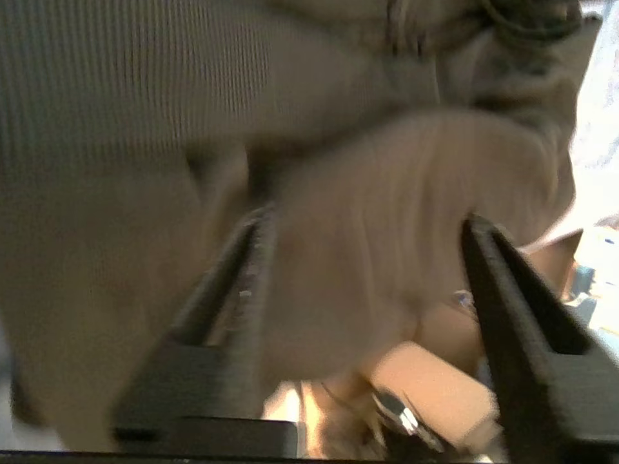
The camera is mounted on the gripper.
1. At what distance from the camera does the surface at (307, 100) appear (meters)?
0.203 m
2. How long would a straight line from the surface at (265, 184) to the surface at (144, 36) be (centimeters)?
7.2 cm
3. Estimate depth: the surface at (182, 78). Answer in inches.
6.2 in
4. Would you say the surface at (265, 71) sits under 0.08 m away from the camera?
no
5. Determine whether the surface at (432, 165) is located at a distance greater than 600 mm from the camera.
no
